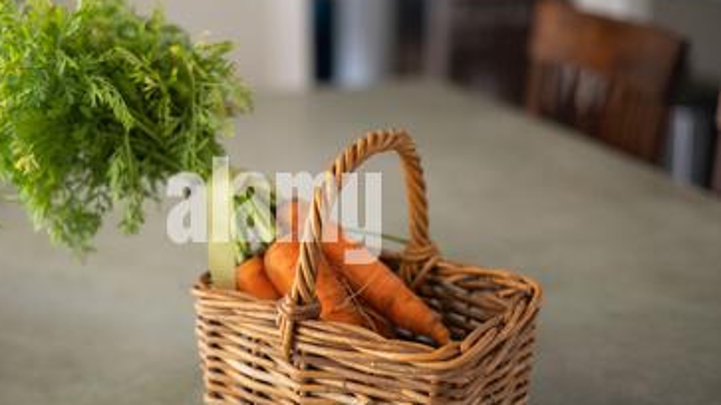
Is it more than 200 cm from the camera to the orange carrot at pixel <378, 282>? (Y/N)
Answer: N
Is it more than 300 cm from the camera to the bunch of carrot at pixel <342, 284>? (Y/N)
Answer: N
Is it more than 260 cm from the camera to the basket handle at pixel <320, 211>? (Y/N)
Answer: N
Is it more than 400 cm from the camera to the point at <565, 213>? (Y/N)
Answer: N
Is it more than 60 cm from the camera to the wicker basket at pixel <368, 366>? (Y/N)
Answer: Y
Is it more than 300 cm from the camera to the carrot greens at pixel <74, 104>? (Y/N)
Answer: N
